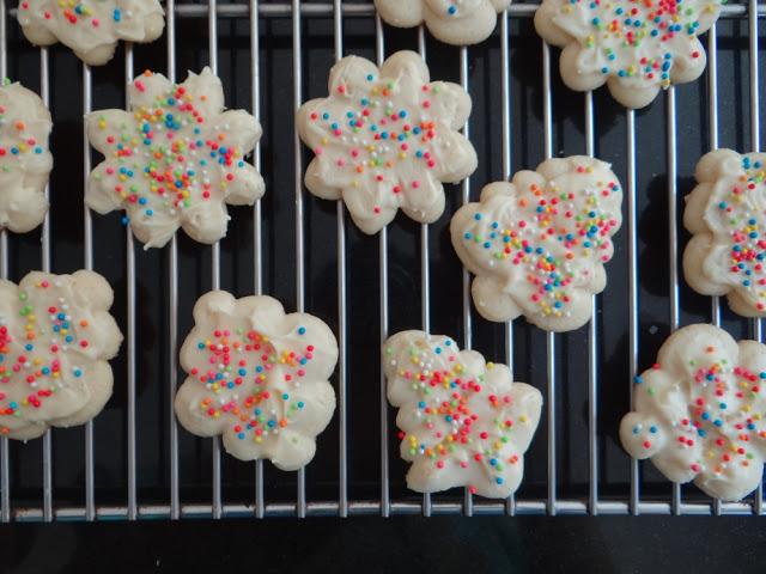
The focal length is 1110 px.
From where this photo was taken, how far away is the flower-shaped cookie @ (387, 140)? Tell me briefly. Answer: Estimated at 26.8 cm.
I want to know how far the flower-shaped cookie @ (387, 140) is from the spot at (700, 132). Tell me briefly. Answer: About 8.1 cm, straight-line.
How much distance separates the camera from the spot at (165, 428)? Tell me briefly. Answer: Approximately 27.8 cm.
